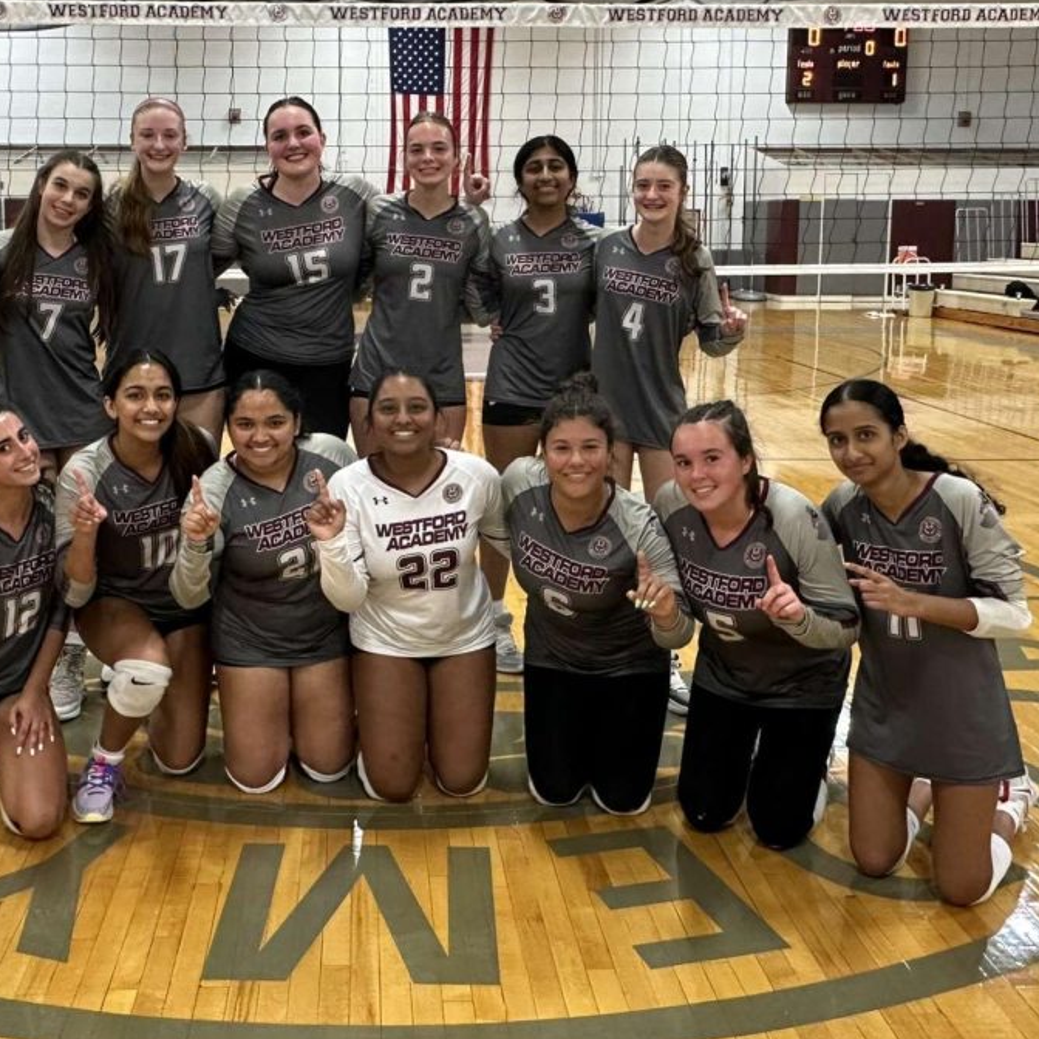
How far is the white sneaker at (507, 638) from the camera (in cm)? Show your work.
Opposite edges: (502, 601), (507, 674)
Actual size parallel to the image plane ≈ 23.4 cm
Size in the image = √((507 - 502)² + (674 - 601)²) = 73 px
Focal length ≈ 1240 px
Depth = focal length × actual size / size in the image = 1240 × 23.4 / 73 = 397.5 cm
